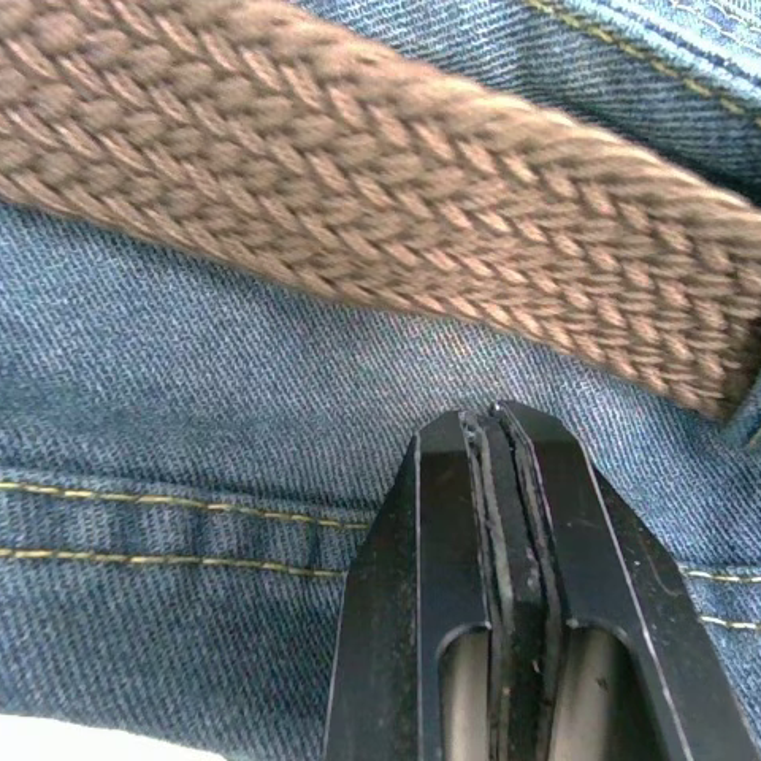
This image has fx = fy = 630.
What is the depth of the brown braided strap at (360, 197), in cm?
7.9
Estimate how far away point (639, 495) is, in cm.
10.1
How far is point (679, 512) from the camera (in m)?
0.101
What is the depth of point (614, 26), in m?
0.079
